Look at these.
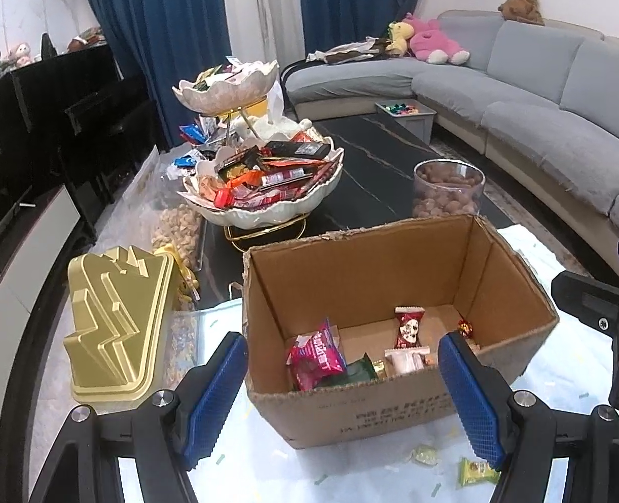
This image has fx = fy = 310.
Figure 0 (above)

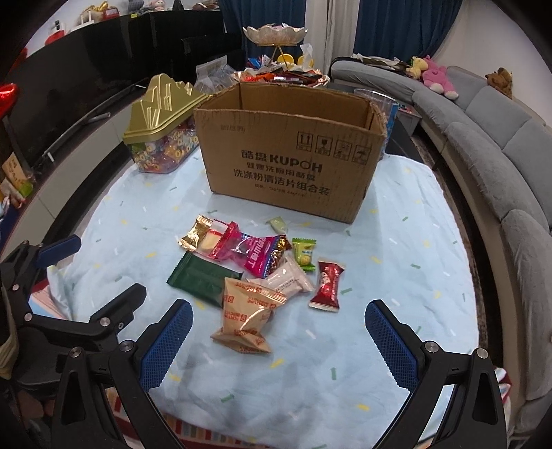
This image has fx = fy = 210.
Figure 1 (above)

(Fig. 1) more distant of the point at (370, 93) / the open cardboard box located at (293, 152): point at (370, 93)
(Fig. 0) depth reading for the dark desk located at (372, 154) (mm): 748
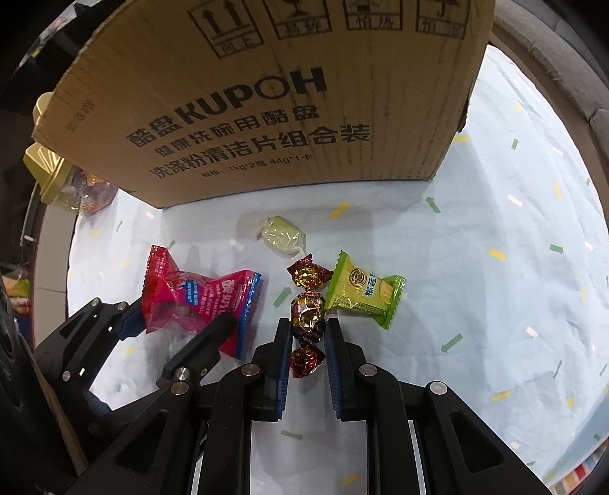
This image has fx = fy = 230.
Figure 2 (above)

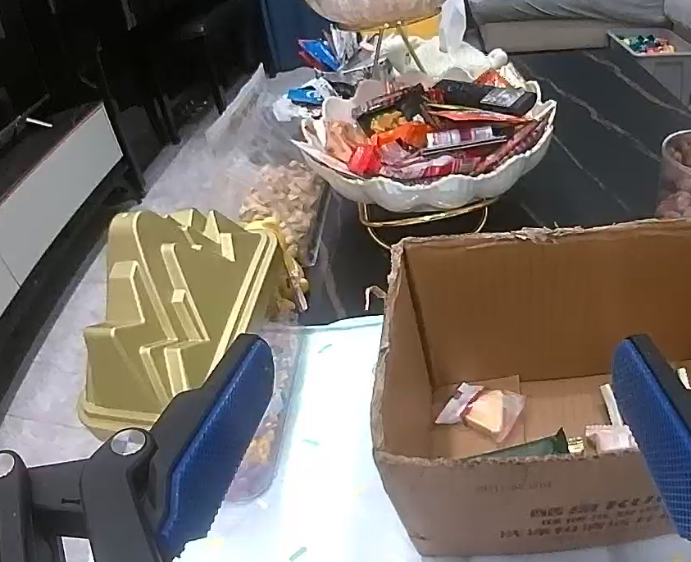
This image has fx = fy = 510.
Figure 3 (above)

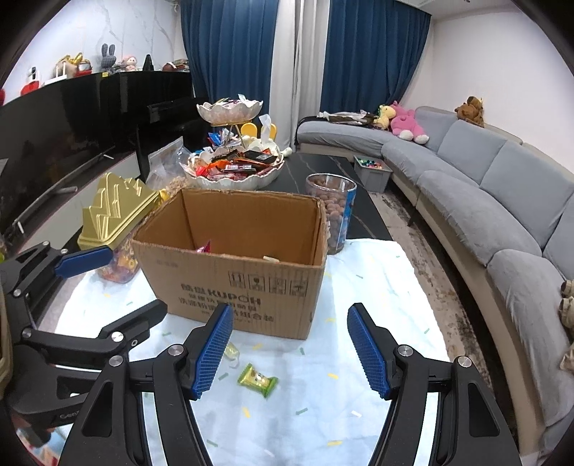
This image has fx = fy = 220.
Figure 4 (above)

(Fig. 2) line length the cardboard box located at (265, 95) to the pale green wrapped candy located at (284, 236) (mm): 86
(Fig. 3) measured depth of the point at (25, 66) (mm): 1368
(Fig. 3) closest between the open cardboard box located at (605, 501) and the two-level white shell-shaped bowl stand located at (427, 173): open cardboard box
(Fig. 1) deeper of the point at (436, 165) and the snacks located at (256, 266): point at (436, 165)
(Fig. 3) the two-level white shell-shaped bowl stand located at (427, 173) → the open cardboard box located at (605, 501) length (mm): 347
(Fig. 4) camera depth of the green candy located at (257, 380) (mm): 235
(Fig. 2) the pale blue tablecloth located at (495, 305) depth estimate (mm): 112
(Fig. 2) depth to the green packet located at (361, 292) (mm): 123
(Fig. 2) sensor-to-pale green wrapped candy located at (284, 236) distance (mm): 145
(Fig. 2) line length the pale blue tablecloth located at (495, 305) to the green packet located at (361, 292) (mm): 92
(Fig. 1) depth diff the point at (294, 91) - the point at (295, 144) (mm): 66
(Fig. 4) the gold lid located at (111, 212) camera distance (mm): 311
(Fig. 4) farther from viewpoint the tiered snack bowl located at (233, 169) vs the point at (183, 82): point at (183, 82)
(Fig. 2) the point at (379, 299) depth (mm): 122
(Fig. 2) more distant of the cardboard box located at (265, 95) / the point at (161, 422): cardboard box located at (265, 95)
